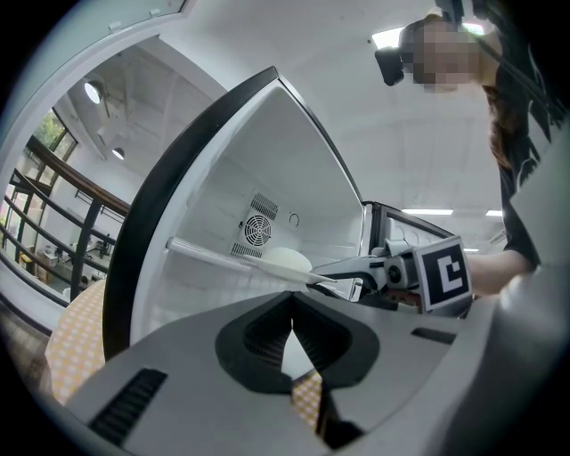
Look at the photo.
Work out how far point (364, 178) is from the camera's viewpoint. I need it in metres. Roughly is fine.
3.00

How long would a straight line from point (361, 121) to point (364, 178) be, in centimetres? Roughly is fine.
146

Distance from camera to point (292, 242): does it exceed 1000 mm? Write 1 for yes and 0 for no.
0

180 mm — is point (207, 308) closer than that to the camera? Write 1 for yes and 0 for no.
0

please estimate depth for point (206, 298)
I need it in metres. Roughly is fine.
0.26

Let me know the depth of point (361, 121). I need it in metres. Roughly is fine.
1.88

